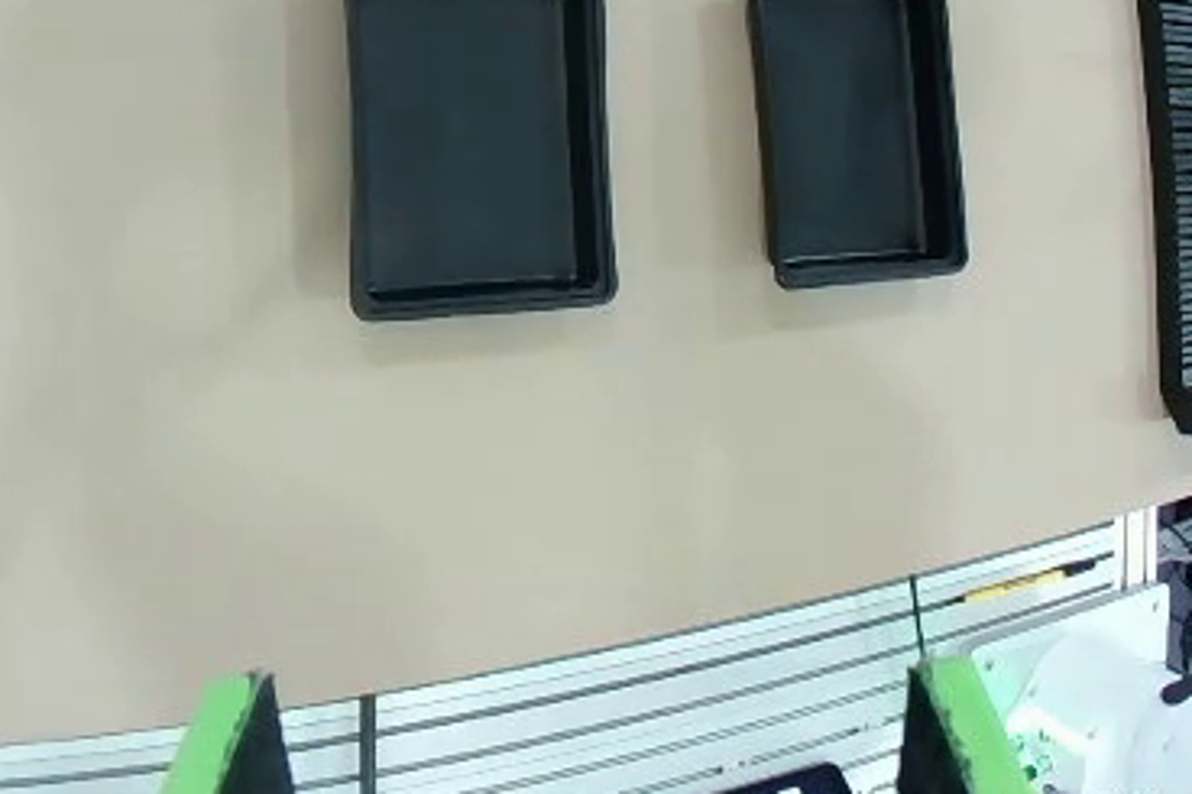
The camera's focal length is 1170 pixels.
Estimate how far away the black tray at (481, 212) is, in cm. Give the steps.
Real span ~ 13.0 cm
Edge pixels: (356, 130), (605, 122)
Span in pixels = sqrt((605 - 356)**2 + (130 - 122)**2) = 249 px
Distance = focal length * real span / span in pixels = 1170 * 13.0 / 249 = 61.1 cm
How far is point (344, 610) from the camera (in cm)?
59.4
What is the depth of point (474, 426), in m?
0.615
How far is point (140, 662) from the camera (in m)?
0.555
